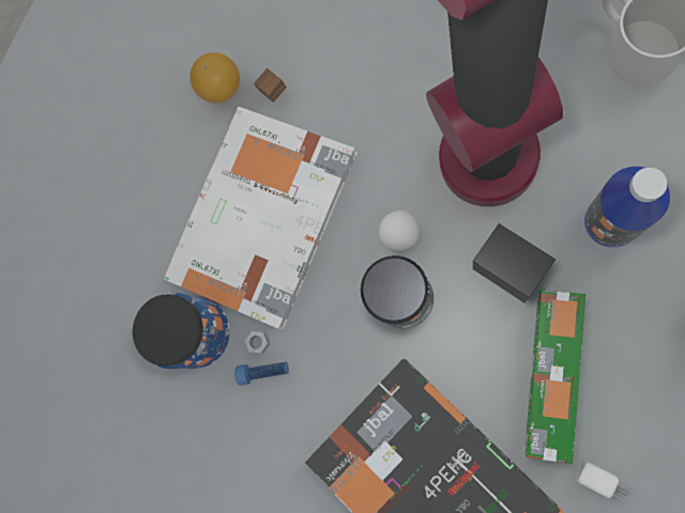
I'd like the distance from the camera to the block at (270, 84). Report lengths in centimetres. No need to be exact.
90
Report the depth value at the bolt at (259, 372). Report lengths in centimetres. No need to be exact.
85
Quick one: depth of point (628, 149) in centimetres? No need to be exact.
83
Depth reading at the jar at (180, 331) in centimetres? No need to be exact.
79
